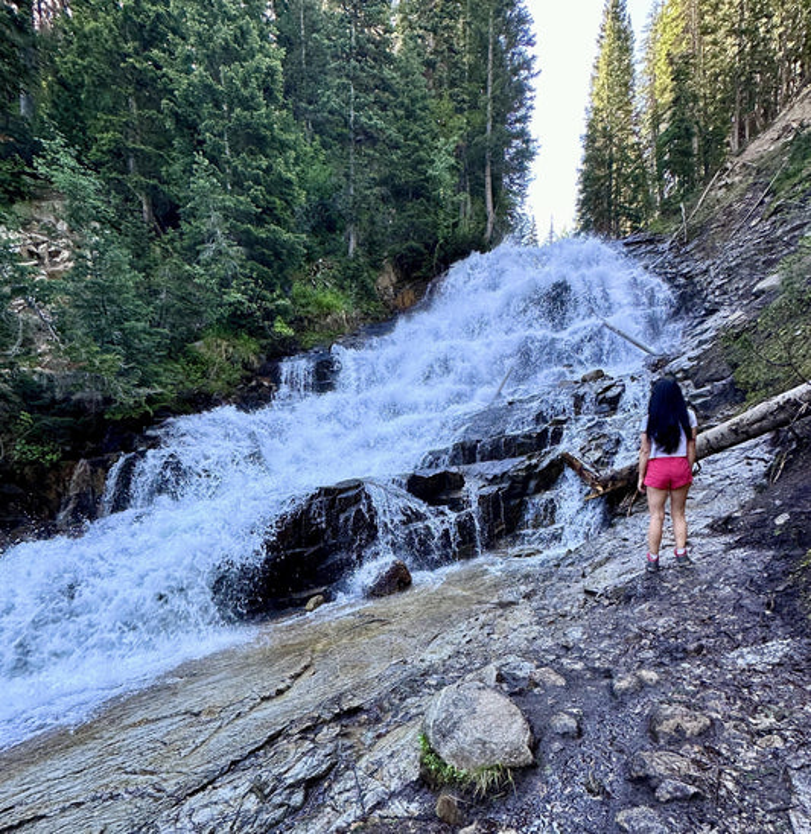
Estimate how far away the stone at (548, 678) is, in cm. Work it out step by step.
Endpoints: (531, 679), (565, 679)
True size: about 22.6 cm
Size in pixels = 565 - 531 = 34 px
Focal length: about 400 px
Depth = focal length * true size / size in pixels = 400 * 22.6 / 34 = 265.9 cm
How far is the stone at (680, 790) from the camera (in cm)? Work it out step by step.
Endpoints: (654, 795), (700, 790)
True size: about 19.2 cm
Size in pixels = sqrt((700 - 654)^2 + (795 - 790)^2) = 46 px
Depth = focal length * true size / size in pixels = 400 * 19.2 / 46 = 167.0 cm
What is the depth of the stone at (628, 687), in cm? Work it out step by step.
Endpoints: (610, 685), (642, 685)
True size: about 19.1 cm
Size in pixels = 642 - 610 = 32 px
Depth = focal length * true size / size in pixels = 400 * 19.1 / 32 = 238.8 cm
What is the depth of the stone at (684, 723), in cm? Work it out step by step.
Endpoints: (649, 723), (711, 723)
True size: about 31.3 cm
Size in pixels = 711 - 649 = 62 px
Depth = focal length * true size / size in pixels = 400 * 31.3 / 62 = 201.9 cm
